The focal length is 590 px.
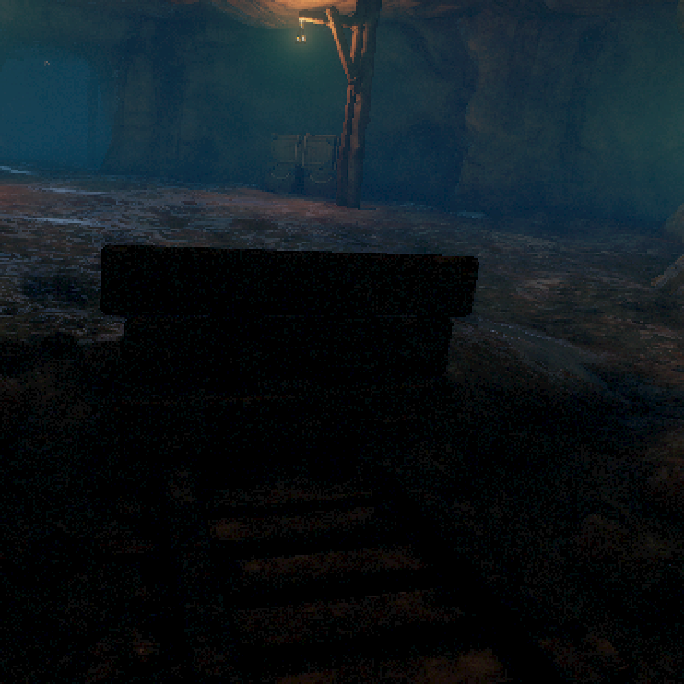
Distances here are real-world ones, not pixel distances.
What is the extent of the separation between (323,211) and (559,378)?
366 inches

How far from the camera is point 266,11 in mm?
13598

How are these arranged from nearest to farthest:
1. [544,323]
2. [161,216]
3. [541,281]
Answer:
1. [544,323]
2. [541,281]
3. [161,216]

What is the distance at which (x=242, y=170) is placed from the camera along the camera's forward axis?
19.5m

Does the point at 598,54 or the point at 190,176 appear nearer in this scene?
the point at 598,54

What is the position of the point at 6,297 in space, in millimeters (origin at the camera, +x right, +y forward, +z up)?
(-2103, 3412, 279)

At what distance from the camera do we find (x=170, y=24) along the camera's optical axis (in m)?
17.3

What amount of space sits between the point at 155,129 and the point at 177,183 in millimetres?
4082

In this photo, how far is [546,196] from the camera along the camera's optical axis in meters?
16.0

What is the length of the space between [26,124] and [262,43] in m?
13.9

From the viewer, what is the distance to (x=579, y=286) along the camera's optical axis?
603cm

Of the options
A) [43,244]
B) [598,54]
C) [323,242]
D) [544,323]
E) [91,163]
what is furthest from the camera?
[91,163]

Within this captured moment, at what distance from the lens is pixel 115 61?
18505 millimetres

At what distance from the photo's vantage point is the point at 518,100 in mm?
15015

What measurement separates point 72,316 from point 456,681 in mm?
2704

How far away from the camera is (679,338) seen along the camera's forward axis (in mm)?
4726

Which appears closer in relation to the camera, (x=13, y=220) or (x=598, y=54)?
(x=13, y=220)

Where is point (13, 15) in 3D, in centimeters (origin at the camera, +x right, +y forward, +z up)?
(-1011, 1575, 1008)

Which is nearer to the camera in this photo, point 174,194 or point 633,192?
point 174,194

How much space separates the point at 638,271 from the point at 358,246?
139 inches

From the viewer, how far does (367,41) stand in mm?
12433

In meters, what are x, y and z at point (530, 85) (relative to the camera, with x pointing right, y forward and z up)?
(4.65, 15.02, 6.56)

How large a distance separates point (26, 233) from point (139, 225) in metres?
1.84
